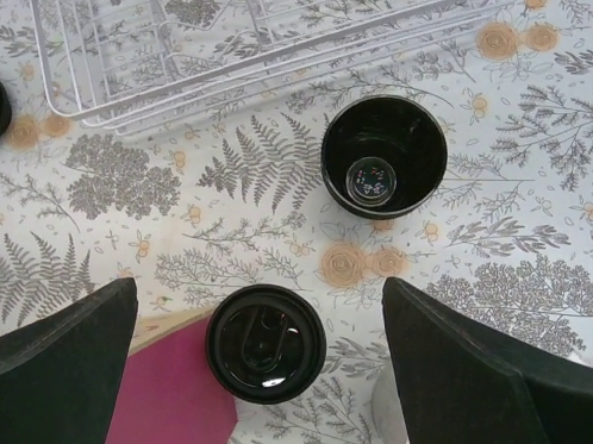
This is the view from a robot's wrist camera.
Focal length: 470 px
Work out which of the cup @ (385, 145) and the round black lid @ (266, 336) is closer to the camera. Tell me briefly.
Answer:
Looks like the round black lid.
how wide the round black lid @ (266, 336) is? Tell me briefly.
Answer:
I'd put it at 86 mm.
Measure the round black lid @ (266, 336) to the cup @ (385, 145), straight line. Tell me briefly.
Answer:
Looks like 190 mm.
